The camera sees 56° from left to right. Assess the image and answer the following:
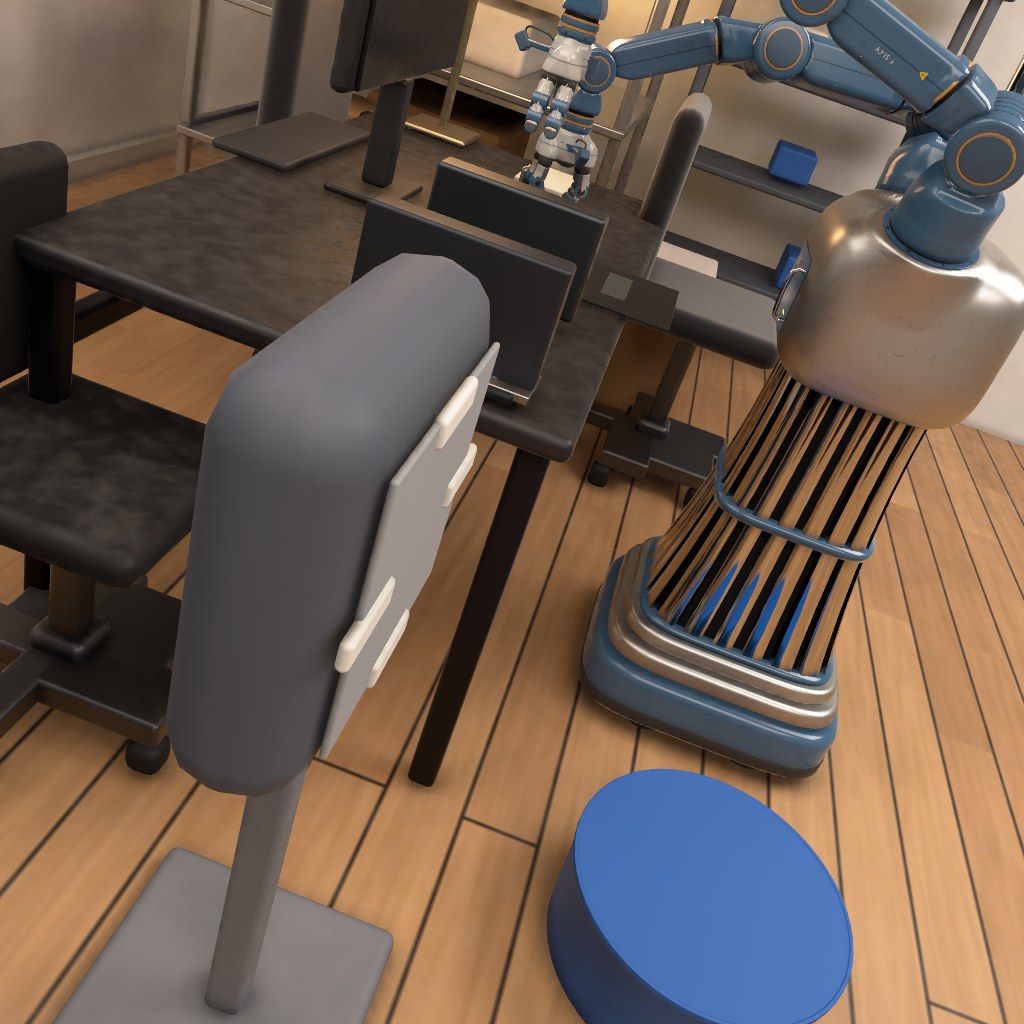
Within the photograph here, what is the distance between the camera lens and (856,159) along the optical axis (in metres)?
3.792

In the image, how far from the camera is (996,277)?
147.5cm

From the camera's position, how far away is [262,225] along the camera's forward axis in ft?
5.289

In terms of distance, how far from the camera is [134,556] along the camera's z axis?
1245 millimetres

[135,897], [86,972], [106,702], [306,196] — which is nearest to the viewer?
[86,972]

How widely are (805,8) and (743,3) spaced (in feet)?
8.774

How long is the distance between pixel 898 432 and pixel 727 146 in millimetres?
2614

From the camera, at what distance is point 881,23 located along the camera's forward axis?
4.260 ft

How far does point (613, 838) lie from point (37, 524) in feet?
3.078

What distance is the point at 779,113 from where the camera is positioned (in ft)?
12.388

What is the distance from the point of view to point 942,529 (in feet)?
10.525

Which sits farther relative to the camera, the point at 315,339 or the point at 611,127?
the point at 611,127

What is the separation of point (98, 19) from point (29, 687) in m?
2.884

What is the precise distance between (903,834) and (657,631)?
0.653m

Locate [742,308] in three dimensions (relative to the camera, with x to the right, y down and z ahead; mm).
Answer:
(641, -566, 2668)

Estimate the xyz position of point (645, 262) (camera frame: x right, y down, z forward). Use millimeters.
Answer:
(293, -548, 2107)

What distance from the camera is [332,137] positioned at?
212.7cm

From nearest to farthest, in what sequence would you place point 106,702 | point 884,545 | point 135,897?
1. point 135,897
2. point 106,702
3. point 884,545

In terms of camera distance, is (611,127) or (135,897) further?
(611,127)

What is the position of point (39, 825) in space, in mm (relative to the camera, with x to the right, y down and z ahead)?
(-697, 462, 1416)

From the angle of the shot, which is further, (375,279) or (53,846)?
(53,846)

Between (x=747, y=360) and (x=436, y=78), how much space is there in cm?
225.7

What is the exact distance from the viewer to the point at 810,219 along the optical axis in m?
3.934
